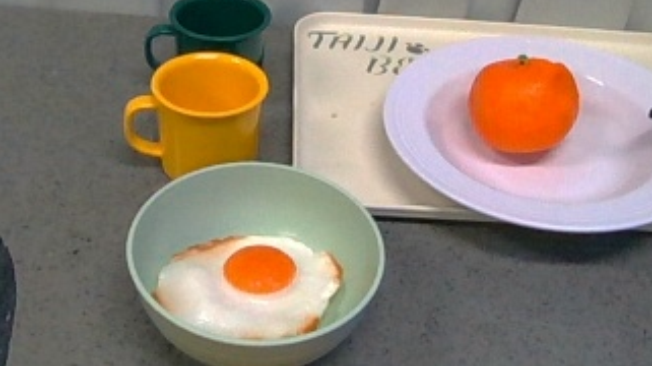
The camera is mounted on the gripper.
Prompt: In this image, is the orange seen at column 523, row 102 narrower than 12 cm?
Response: Yes.

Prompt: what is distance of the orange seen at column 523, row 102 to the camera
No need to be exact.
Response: 55 cm.

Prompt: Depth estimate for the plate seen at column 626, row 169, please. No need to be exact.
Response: 58 cm.

